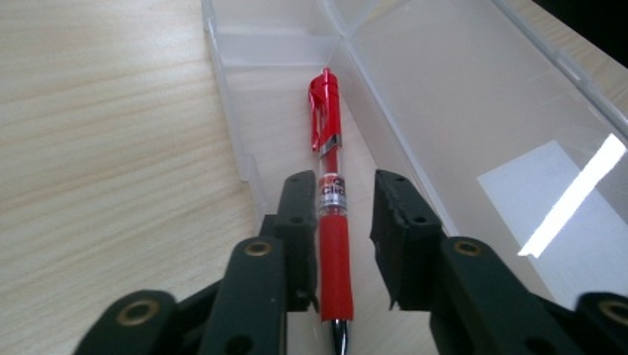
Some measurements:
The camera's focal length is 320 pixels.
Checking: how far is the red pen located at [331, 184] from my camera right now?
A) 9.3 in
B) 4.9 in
B)
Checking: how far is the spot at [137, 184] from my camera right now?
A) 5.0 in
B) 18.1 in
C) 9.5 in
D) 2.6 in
A)
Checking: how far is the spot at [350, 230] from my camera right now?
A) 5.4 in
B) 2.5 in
A)
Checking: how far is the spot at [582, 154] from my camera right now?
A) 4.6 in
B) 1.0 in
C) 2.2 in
A)
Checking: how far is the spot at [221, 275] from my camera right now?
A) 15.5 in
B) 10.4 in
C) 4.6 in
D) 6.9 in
C)
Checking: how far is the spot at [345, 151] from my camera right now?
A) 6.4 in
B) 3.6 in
A)
